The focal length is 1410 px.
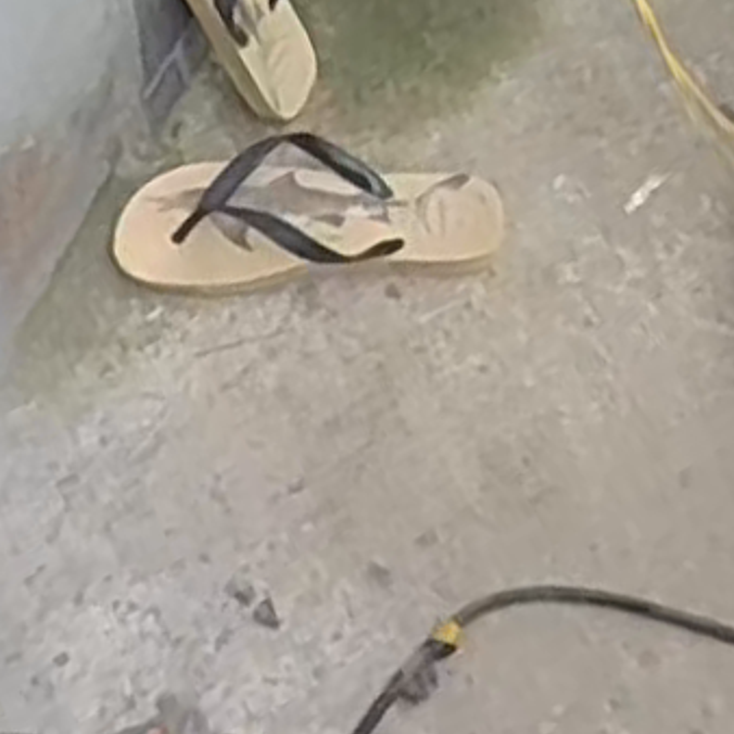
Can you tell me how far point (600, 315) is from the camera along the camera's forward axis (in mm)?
831

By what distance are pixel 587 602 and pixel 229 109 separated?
37.9cm

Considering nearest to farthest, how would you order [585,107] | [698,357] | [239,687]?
[239,687]
[698,357]
[585,107]

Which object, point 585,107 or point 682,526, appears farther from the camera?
point 585,107

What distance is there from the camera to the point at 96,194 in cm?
84.3

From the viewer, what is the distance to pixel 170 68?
0.872m

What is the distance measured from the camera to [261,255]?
82.1cm

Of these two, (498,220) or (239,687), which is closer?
(239,687)

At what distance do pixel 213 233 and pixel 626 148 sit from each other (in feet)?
0.893

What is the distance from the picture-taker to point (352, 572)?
2.414ft

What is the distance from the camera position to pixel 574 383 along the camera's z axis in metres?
0.806

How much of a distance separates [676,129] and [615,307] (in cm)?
14.5

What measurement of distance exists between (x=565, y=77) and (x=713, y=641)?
0.384m

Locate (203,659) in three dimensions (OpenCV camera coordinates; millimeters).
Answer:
(-81, 142, 706)

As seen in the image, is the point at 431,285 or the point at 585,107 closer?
the point at 431,285

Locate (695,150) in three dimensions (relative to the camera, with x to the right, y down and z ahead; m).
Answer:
(0.208, -0.137, 0.893)

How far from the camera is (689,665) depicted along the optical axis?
2.351ft

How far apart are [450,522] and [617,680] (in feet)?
0.373

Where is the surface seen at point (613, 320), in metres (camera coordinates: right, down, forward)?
(0.143, -0.028, 0.829)

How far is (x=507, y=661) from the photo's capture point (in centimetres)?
71.6

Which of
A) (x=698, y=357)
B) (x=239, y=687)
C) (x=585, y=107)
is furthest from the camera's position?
(x=585, y=107)

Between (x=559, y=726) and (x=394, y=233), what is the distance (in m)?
0.293

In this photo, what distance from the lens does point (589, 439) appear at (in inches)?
30.98
